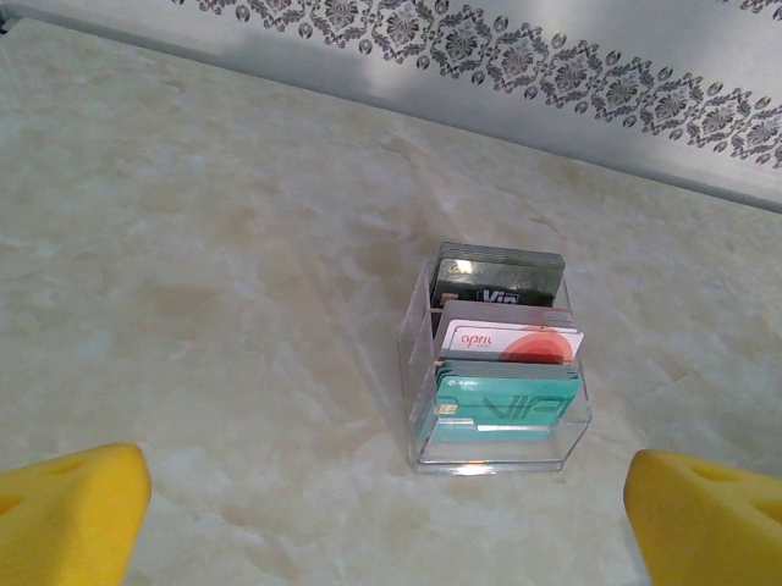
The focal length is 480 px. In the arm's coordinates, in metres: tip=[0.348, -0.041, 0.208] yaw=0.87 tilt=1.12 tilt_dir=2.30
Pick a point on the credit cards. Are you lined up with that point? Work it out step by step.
Credit cards: at (507, 354)
Spot straight below the gripper: (278, 583)
Offset right in the picture ≈ 0.115 m
Offset up in the picture ≈ 0.119 m
Picture right, in the arm's axes = (cos(yaw), sin(yaw)) = (cos(0.87), sin(0.87)) = (0.645, 0.764)
Picture up, in the arm's axes = (-sin(yaw), cos(yaw)) = (-0.764, 0.645)
Move = offset right * picture right + offset up * picture up = 0.115 * (0.645, 0.764) + 0.119 * (-0.764, 0.645) = (-0.017, 0.165) m
Goal = tip + move = (0.348, -0.041) + (-0.017, 0.165) = (0.331, 0.124) m
Distance to move = sqrt((-0.017)^2 + 0.165^2) = 0.166 m
Lined up (within 0.02 m)? 0.166 >= 0.02, so no
